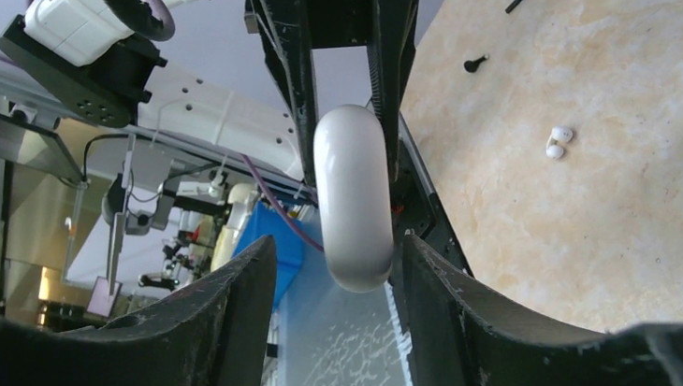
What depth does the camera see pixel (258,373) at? Approximately 12.3 cm.
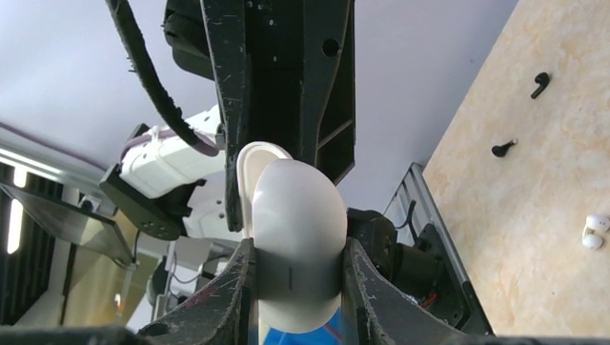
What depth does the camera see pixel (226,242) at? Approximately 89.9 cm.
